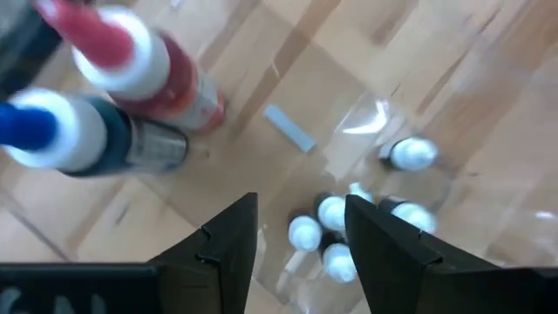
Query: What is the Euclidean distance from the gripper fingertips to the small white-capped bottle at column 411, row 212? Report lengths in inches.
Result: 2.7 inches
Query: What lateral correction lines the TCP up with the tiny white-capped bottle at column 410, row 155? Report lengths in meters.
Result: Right 0.056 meters
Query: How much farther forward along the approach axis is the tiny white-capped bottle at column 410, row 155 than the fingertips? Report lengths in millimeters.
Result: 41 millimeters
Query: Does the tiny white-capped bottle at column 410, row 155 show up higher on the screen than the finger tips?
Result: Yes
